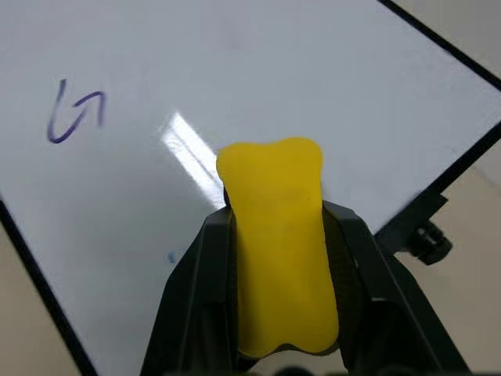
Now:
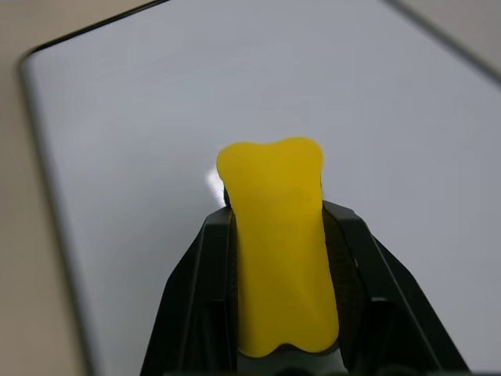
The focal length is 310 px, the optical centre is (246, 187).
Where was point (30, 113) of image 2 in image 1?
out of view
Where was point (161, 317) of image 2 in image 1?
on the gripper
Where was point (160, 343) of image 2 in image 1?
on the gripper
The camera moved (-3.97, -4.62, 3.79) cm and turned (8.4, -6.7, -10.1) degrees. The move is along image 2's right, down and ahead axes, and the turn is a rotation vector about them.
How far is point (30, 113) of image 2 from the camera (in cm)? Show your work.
In image 1: out of view, so can't triangulate
Depth ≈ 15.2 cm
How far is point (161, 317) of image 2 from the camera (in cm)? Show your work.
In image 1: it moves with the camera, so can't triangulate
Depth ≈ 6.0 cm
